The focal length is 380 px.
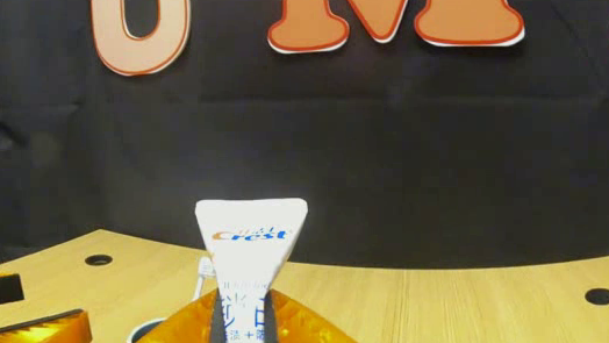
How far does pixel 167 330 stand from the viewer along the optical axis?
10.7 centimetres

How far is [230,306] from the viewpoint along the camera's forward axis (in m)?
0.130

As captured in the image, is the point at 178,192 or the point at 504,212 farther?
the point at 178,192

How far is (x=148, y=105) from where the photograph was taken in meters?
0.624

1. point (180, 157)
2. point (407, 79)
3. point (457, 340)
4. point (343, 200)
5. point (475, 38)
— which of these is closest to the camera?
point (457, 340)

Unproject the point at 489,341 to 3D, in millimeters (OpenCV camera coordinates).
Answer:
(213, 215, 333)

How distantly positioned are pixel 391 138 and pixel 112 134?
539 mm

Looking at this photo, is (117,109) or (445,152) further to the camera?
(117,109)

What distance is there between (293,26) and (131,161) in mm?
429

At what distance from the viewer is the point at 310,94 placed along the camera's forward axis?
0.516m

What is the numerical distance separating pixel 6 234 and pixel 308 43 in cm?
98.9

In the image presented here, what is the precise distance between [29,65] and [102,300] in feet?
2.229

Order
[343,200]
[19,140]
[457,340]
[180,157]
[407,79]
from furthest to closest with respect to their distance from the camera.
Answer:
[19,140]
[180,157]
[343,200]
[407,79]
[457,340]

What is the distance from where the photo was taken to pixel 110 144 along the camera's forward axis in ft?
2.231

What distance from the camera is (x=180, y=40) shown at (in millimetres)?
561

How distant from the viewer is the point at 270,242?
16.4 centimetres

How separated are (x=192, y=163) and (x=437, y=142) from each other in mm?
400

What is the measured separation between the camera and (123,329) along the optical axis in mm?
379

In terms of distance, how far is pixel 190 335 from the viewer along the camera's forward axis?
0.350ft

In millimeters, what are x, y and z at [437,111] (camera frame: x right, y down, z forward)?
(178, -85, 461)

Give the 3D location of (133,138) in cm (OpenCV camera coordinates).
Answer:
(-32.8, -6.7, 65.5)

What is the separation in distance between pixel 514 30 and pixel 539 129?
0.146 meters

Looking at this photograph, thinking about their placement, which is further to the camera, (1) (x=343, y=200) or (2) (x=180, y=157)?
(2) (x=180, y=157)
